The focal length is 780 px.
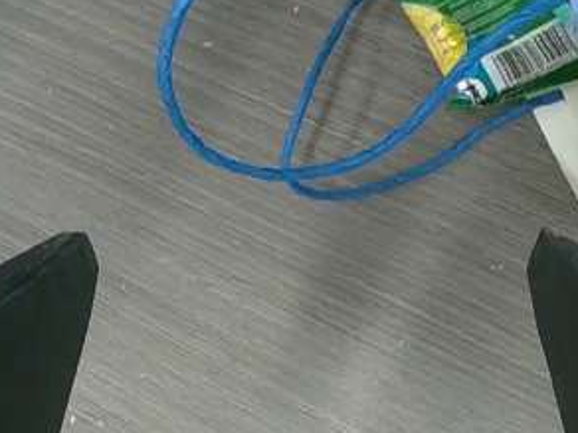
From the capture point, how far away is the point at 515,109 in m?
0.304

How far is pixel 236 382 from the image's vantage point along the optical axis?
32.8cm

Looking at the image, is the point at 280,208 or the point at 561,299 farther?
the point at 280,208

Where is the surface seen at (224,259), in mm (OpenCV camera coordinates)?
(-27, 18, 334)

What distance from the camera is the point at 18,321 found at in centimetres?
11.7

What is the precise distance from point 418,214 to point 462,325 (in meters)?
0.047

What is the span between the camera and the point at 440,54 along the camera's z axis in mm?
287

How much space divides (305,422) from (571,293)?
20.9cm

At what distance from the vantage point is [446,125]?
0.316 m

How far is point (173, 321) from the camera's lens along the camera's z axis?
1.105ft

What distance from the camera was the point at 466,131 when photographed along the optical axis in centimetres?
31.4

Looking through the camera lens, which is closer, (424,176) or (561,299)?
(561,299)

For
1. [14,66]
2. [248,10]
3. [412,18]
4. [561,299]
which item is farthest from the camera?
[14,66]

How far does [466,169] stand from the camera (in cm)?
31.3

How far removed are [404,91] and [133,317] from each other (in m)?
0.151

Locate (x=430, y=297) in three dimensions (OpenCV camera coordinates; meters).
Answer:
(0.057, 0.032, 0.312)

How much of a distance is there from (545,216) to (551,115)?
40mm

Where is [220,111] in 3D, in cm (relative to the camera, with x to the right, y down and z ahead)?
(-3.0, -4.6, 34.0)

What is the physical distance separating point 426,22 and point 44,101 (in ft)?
0.593

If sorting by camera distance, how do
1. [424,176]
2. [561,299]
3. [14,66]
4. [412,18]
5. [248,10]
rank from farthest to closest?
[14,66]
[248,10]
[424,176]
[412,18]
[561,299]

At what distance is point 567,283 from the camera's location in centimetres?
12.9

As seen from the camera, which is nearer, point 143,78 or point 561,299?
point 561,299
